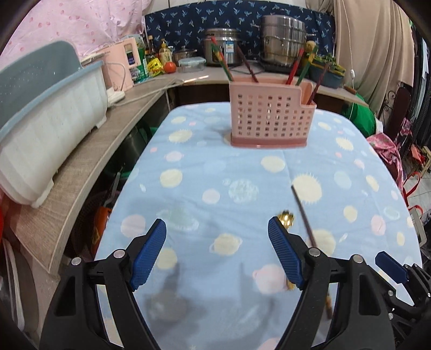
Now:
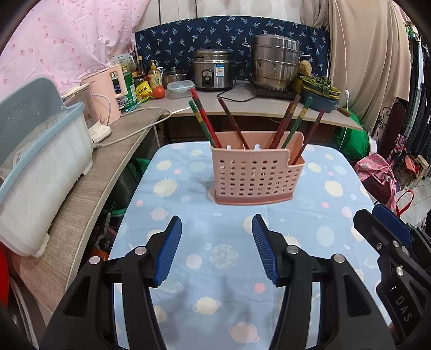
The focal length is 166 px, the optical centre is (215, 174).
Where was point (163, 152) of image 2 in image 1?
[177, 111]
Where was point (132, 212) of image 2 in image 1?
[145, 158]
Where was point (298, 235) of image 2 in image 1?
[316, 175]
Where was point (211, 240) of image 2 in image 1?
[229, 176]
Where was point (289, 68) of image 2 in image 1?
[296, 45]
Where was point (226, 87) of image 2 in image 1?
[236, 63]
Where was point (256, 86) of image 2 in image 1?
[265, 62]
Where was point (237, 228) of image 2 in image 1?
[255, 165]
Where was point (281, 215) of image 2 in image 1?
[297, 157]
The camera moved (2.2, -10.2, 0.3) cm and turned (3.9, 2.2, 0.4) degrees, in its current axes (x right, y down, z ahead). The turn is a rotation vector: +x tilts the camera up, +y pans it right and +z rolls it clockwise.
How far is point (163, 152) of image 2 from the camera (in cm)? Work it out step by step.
In image 1: (177, 111)
Lens distortion: too large to triangulate
Depth ≈ 52.4 cm
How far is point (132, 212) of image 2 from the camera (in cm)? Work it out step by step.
In image 1: (145, 158)
Lens distortion: too large to triangulate
Depth ≈ 35.1 cm
